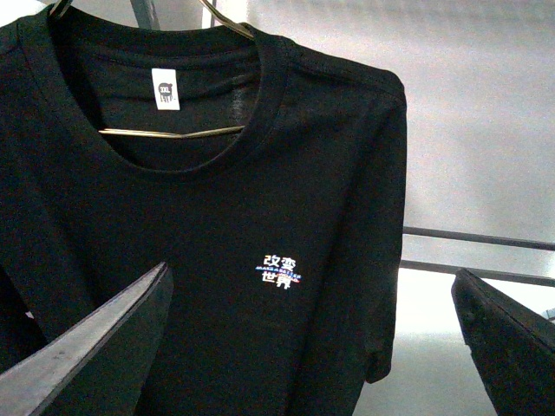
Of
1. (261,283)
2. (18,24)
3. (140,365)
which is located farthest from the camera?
(261,283)

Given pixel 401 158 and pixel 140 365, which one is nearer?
pixel 140 365

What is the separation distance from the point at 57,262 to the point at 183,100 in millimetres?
205

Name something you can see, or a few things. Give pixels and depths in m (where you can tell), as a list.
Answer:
- thin metal clothes hanger [165,134]
- black T-shirt [259,199]: 0.303 m

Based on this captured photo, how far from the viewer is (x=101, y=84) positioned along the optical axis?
26.8 centimetres

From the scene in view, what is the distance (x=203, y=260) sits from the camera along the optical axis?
335 millimetres

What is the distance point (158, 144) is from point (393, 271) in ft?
0.80

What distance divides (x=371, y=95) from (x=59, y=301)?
36.2 cm

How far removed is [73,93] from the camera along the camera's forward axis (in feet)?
0.88

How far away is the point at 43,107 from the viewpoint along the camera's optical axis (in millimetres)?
262

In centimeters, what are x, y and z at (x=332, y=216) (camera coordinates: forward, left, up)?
(31.1, -5.0, -0.3)

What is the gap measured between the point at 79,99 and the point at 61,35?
4.6cm

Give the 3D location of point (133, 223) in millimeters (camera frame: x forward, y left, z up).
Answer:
(313, 130, -9)

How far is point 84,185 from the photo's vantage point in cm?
29.4

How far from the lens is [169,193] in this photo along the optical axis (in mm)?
295

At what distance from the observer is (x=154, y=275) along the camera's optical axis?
0.09 meters

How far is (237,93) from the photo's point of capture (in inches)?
10.49
